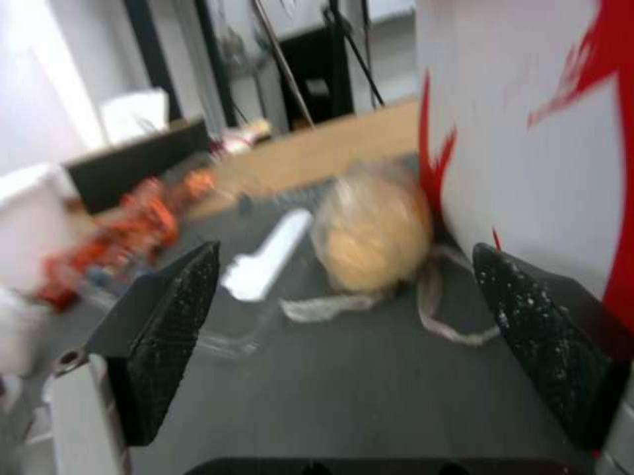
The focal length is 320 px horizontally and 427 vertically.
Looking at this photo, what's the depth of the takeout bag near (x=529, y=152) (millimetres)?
Somewhere near 122 mm.
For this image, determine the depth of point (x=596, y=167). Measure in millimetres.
Close to 95 mm.
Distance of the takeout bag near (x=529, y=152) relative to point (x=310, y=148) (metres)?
They're about 0.460 m apart.
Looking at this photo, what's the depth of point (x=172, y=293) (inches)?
It's roughly 3.6 in from the lens.
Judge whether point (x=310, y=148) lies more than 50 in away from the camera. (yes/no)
No
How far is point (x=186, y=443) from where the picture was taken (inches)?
Estimated at 7.5 in.
